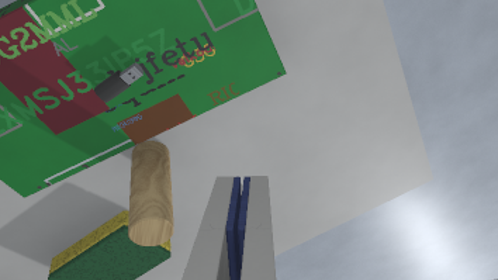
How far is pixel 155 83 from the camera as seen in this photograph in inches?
11.10

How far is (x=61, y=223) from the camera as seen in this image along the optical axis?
0.376m

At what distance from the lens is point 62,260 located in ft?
1.265

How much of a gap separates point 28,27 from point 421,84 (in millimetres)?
297

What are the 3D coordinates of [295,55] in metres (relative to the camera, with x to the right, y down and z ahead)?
(0.036, -0.064, 0.312)

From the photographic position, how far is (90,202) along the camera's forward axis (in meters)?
0.366

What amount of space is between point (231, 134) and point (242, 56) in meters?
0.085

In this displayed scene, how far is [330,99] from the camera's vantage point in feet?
1.126

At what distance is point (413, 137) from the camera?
39.0 cm

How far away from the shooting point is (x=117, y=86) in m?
0.267

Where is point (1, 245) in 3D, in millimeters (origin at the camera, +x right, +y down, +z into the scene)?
(-217, 93, 379)

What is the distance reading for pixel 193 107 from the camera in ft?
0.981

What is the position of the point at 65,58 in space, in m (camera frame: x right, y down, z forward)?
(-0.111, -0.050, 0.261)

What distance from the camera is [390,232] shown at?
0.486 metres
